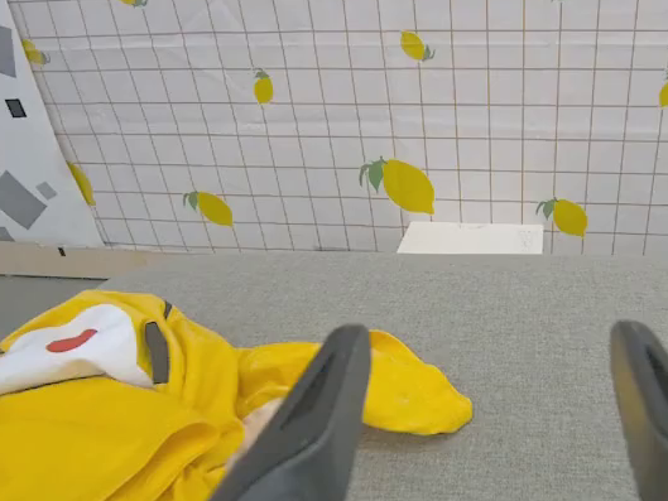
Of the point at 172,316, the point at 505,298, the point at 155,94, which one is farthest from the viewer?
the point at 155,94

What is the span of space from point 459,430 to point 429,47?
2.232 feet

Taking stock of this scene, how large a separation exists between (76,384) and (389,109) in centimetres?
70.6

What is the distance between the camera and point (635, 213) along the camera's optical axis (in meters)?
0.872

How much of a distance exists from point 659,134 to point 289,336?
0.673 m

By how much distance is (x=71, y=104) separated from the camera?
3.510 feet

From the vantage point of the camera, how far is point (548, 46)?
807 mm

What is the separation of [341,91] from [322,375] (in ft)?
2.845

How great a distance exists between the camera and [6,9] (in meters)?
1.016

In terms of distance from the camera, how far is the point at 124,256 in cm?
119.1

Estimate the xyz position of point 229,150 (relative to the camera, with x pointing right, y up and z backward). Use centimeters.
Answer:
(-15.8, 15.5, -103.2)

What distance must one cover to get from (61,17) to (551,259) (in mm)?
851

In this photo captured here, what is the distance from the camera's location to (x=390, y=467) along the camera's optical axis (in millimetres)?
278

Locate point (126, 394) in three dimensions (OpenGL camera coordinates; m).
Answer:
(-0.086, -0.062, -0.280)

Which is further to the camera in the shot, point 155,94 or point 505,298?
point 155,94

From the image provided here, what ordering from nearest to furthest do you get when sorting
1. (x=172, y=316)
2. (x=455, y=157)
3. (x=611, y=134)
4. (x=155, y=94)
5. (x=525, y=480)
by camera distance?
(x=525, y=480) → (x=172, y=316) → (x=611, y=134) → (x=455, y=157) → (x=155, y=94)

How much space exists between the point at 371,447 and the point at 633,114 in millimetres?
712

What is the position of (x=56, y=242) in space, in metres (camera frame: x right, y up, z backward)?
(-0.488, 0.010, -1.227)

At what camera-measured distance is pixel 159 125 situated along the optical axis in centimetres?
104.5

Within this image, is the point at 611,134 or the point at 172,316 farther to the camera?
the point at 611,134

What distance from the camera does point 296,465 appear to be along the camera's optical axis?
3.12 inches

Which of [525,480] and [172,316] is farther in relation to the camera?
[172,316]

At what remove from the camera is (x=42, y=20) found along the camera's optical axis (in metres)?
1.012
